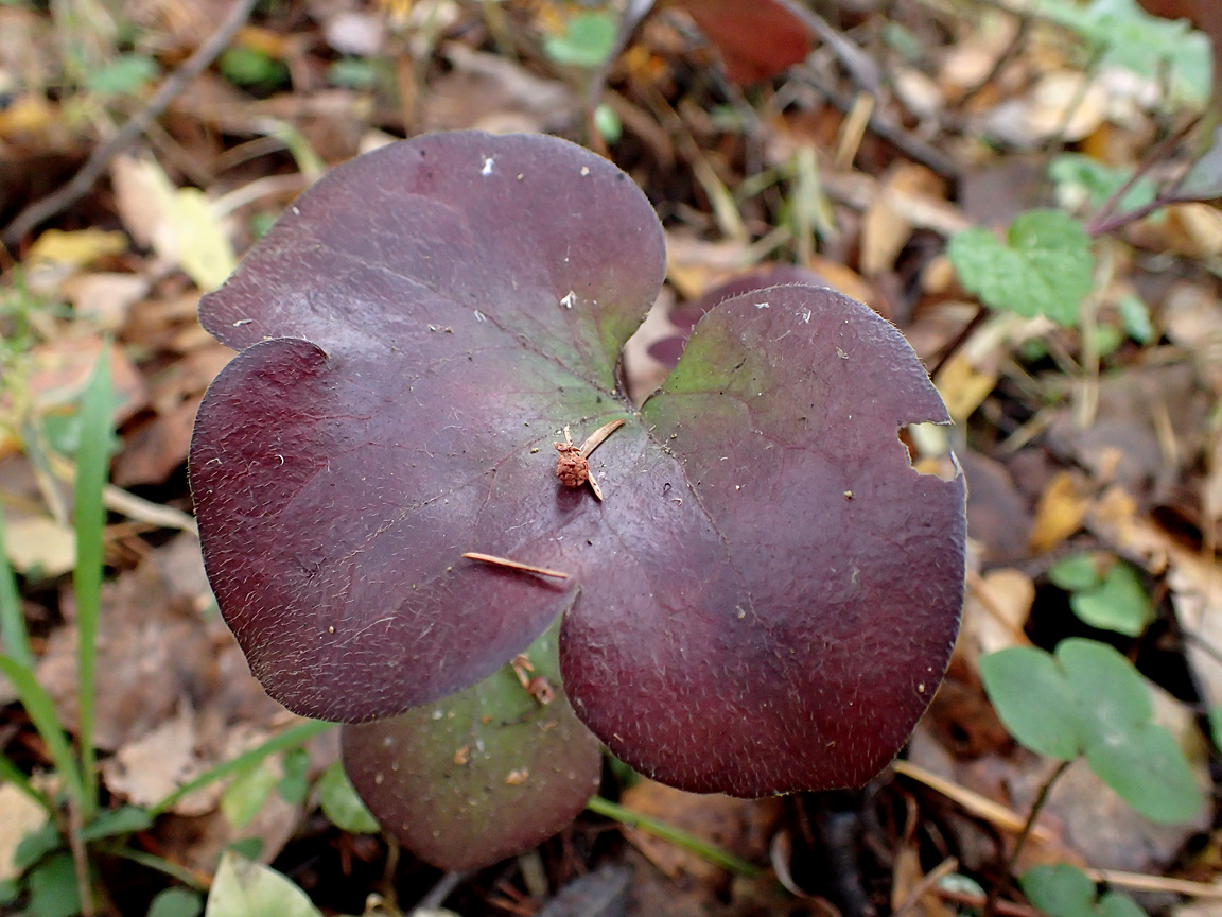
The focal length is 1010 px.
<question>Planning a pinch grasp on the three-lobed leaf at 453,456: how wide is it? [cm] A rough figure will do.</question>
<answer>roughly 8 cm</answer>
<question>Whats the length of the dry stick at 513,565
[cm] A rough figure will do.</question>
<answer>roughly 1 cm</answer>
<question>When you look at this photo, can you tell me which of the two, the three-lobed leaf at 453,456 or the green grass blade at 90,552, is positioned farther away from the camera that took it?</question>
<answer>the green grass blade</answer>
